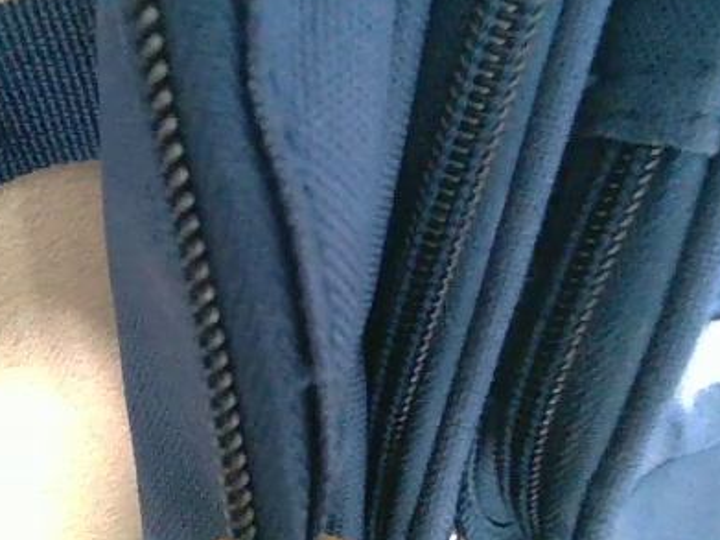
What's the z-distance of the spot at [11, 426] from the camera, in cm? The camera is 10.8 centimetres from the spot at [11, 426].
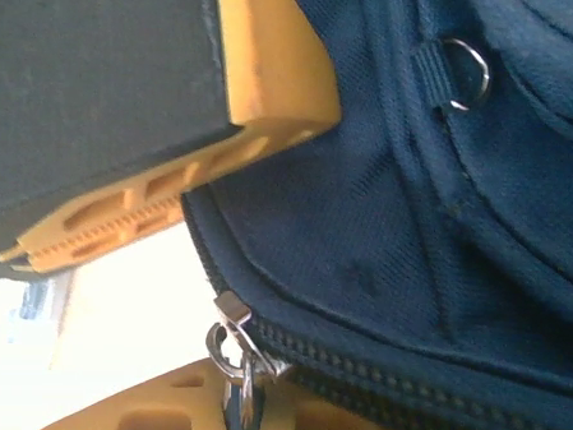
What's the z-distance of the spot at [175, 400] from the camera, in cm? The camera is 7.3 centimetres from the spot at [175, 400].
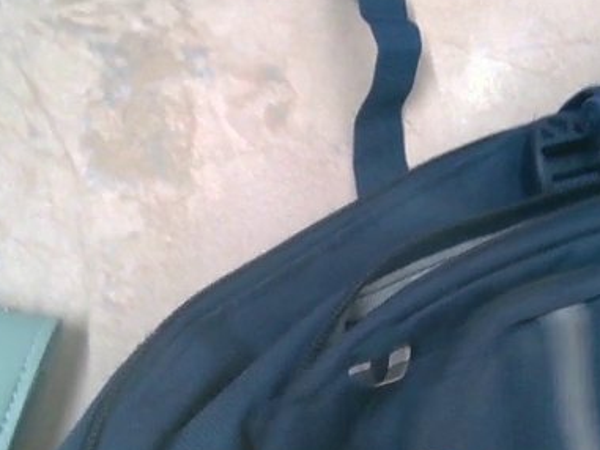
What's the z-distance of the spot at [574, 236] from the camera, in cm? The camera is 18.8 centimetres from the spot at [574, 236].
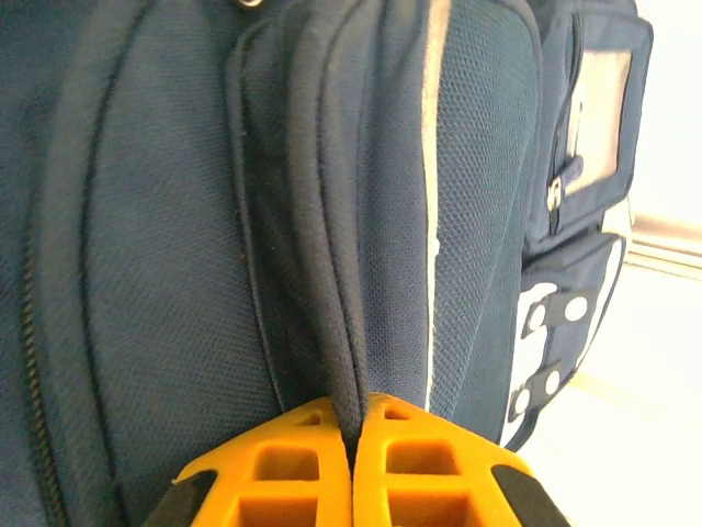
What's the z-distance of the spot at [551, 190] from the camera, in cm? The camera is 23.0 centimetres from the spot at [551, 190].
